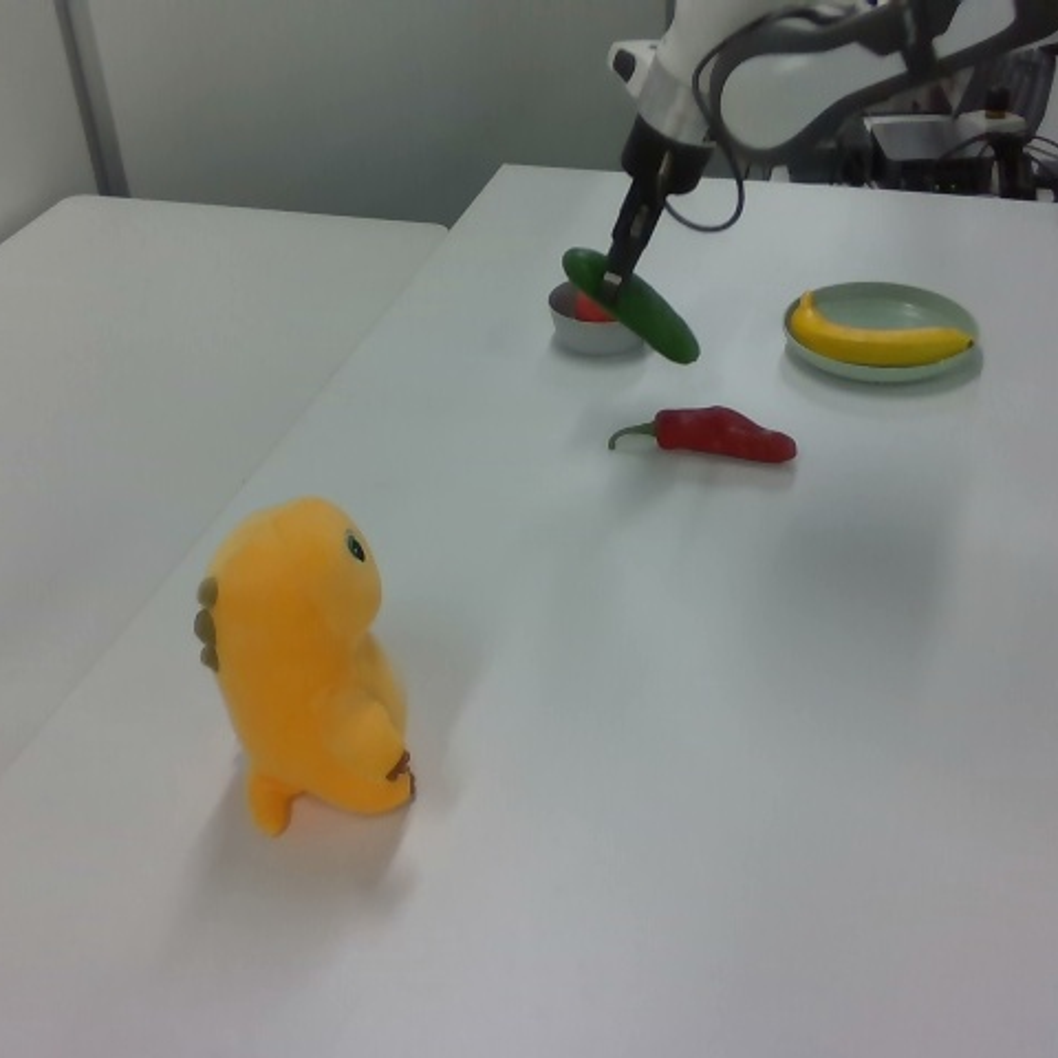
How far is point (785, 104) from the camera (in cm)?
98.2
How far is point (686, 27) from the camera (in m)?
1.087
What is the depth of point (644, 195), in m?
1.189
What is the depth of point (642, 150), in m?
1.170
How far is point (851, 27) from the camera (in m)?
0.947
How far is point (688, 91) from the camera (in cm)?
111.0
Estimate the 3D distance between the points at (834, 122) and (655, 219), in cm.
25.2
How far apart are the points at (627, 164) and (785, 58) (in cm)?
23.2
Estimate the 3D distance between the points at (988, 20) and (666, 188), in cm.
32.6
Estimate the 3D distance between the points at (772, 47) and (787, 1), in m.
0.100
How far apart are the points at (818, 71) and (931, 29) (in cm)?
7.9
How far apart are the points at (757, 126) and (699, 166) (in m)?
0.176
